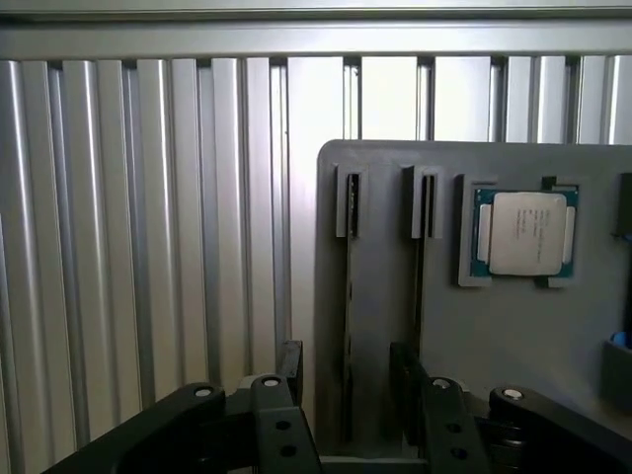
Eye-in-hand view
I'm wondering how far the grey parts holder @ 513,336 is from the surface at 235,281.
It's about 15.7 centimeters.
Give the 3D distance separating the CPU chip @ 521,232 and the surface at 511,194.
Roughly 2.0 centimeters in a straight line.
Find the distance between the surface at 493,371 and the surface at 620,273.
My estimate is 8.7 centimeters.
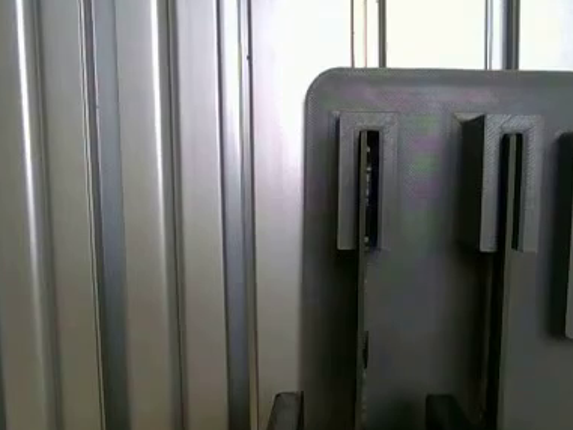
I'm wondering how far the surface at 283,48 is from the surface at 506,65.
It's about 6.7 centimeters.
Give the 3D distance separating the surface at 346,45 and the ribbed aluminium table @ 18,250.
Roughly 11.7 centimeters in a straight line.
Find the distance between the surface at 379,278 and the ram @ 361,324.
My estimate is 1.8 centimeters.
